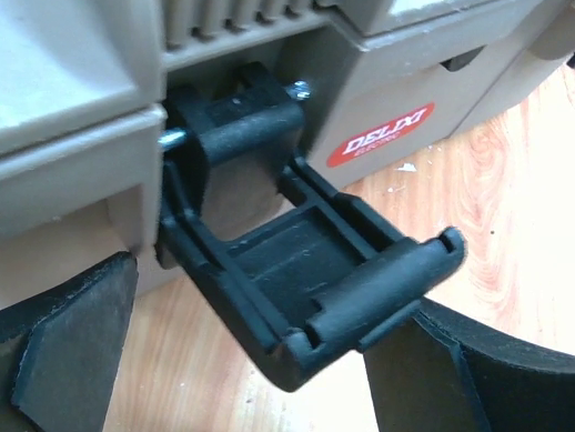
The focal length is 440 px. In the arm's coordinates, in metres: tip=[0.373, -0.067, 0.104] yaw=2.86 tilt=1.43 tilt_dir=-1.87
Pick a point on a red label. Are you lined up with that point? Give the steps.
Red label: at (384, 132)
Where the gripper would land if lowered vertically: (220, 341)
Offset right in the image ≈ 0.078 m
Offset up in the image ≈ 0.098 m
Image right, in the arm's axes = (cos(yaw), sin(yaw)) = (cos(2.86), sin(2.86)) = (-0.961, 0.278)
Image up, in the arm's axes = (-sin(yaw), cos(yaw)) = (-0.278, -0.961)
Move = offset right × image right + offset up × image up = 0.078 × (-0.961, 0.278) + 0.098 × (-0.278, -0.961) = (-0.102, -0.072) m
Target = tip + move = (0.373, -0.067) + (-0.102, -0.072) = (0.271, -0.139) m
Length of the move = √((-0.102)² + (-0.072)²) = 0.125 m
Lined up (within 0.02 m)? 0.125 ≥ 0.02, so no
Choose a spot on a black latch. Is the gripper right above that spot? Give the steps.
Black latch: at (314, 267)
Where the gripper would land if lowered vertically: (220, 341)
Offset right in the image ≈ 0.013 m
Offset up in the image ≈ -0.018 m (as if seen from straight overhead; perspective puts the point's pixel above the landing spot)
Image right, in the arm's axes = (cos(yaw), sin(yaw)) = (cos(2.86), sin(2.86)) = (-0.961, 0.278)
Image up, in the arm's axes = (-sin(yaw), cos(yaw)) = (-0.278, -0.961)
Move = offset right × image right + offset up × image up = 0.013 × (-0.961, 0.278) + (-0.018) × (-0.278, -0.961) = (-0.007, 0.021) m
Target = tip + move = (0.373, -0.067) + (-0.007, 0.021) = (0.366, -0.046) m
Length of the move = √((-0.007)² + 0.021²) = 0.022 m
Lined up (within 0.02 m)? 0.022 ≥ 0.02, so no
